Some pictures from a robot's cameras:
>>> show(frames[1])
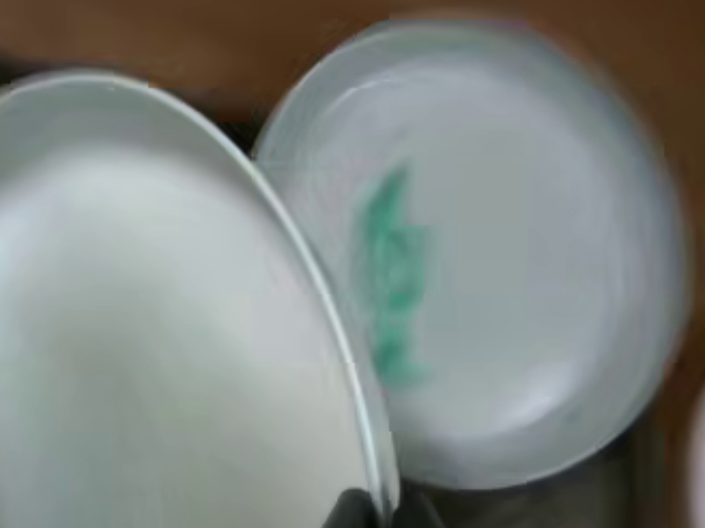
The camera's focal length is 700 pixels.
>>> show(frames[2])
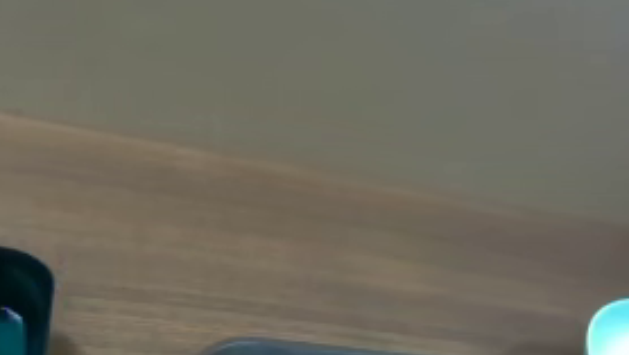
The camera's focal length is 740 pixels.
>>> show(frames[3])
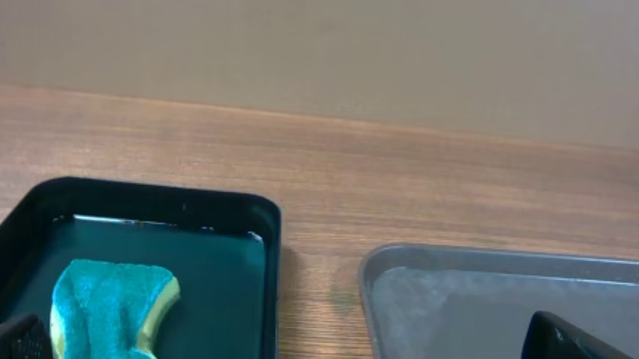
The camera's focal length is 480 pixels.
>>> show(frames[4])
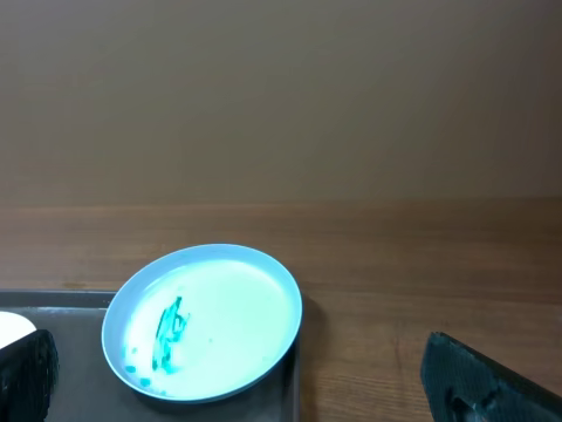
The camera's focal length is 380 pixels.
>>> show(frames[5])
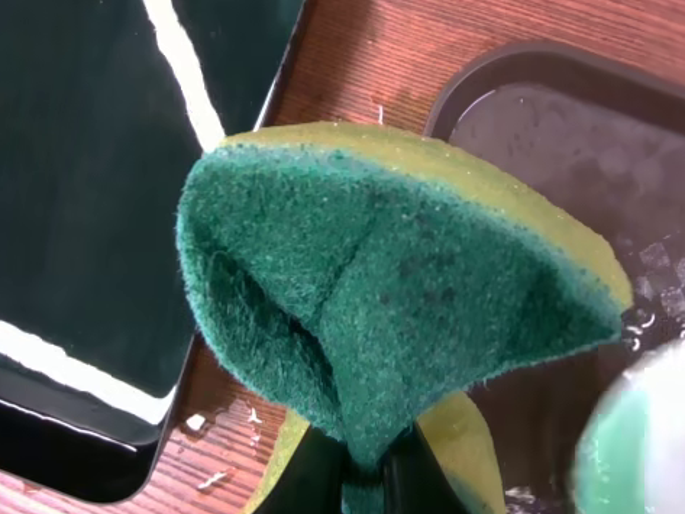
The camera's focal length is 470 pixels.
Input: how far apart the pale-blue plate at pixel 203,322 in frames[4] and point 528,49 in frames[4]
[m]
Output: Approximately 0.501 m.
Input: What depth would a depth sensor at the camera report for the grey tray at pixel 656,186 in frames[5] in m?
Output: The camera is 0.209 m from the grey tray at pixel 656,186 in frames[5].
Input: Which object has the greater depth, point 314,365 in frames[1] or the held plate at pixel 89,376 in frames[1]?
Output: The held plate at pixel 89,376 in frames[1], I'd say.
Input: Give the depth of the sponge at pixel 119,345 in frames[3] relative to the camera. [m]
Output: 0.246 m.
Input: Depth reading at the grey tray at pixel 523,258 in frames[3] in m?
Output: The grey tray at pixel 523,258 in frames[3] sits about 0.398 m away.
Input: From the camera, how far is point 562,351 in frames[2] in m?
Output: I'd say 0.511 m.
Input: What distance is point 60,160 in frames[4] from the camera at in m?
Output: Looks like 0.621 m.
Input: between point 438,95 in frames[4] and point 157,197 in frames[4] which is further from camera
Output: The farther one is point 157,197 in frames[4].
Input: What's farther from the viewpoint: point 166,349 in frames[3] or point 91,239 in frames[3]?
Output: Point 91,239 in frames[3] is further.
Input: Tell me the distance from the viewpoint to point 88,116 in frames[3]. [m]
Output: The depth is 0.534 m.
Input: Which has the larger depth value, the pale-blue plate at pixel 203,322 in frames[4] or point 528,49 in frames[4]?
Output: Probably point 528,49 in frames[4].
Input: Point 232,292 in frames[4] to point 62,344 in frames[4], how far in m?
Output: 0.172 m or so.
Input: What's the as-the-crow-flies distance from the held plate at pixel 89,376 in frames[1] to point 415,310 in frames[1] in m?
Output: Around 0.148 m, point to point.
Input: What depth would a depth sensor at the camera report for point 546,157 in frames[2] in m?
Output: 0.699 m or so.
